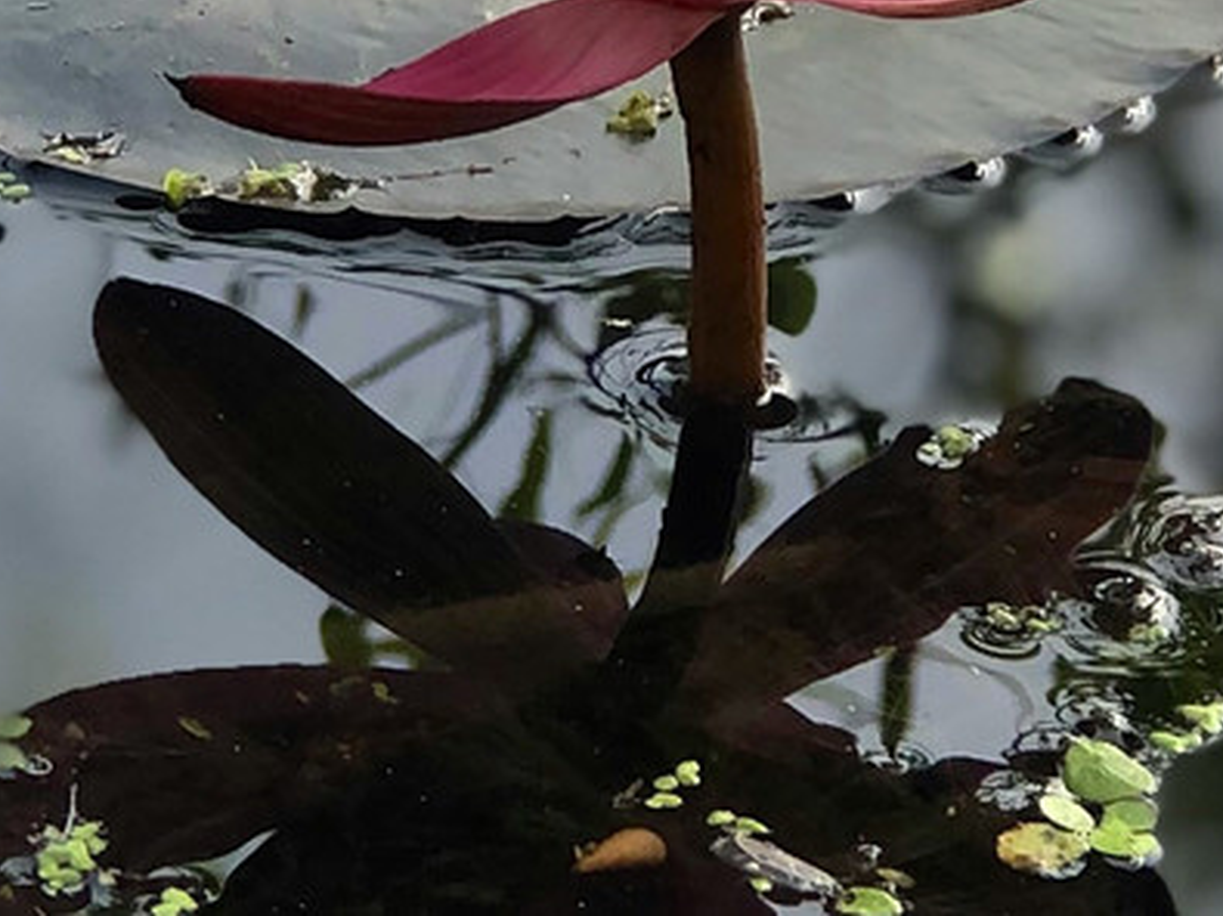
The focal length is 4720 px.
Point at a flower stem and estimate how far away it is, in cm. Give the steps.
Position in the image: (722, 224)
Edges: (716, 20), (741, 416)
Apparent size = √((741 − 716)² + (416 − 20)²) = 397 px
True size ≈ 3.7 cm
Distance = focal length × true size / apparent size = 4720 × 3.7 / 397 = 44.0 cm
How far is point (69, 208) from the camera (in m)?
0.466
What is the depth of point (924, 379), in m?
0.458
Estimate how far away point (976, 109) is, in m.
0.473
